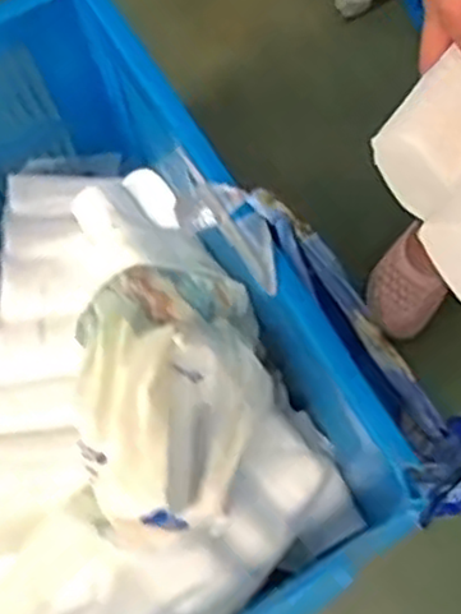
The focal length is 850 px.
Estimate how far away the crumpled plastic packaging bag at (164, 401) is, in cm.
68.8
